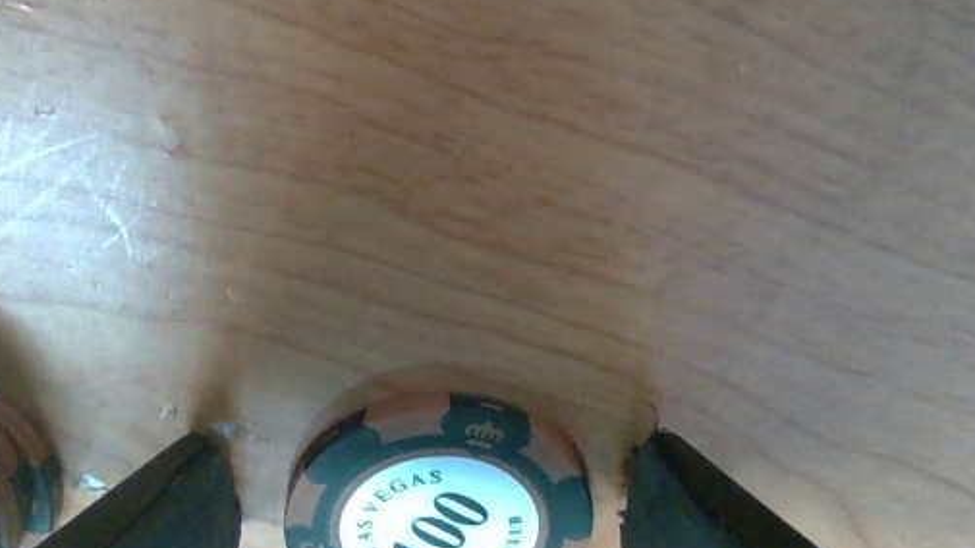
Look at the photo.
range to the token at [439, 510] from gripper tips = 0.2 in
